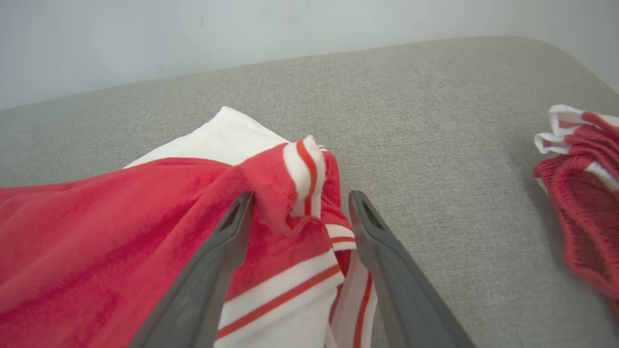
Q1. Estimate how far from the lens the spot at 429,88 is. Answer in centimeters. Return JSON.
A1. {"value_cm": 22.8}

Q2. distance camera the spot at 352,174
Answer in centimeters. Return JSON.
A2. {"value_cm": 17.9}

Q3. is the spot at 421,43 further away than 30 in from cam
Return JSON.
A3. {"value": false}

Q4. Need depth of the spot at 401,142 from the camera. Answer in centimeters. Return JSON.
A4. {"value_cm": 19.2}

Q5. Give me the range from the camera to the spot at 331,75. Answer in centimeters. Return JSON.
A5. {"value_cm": 25.8}

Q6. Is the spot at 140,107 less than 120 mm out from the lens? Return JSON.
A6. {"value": false}

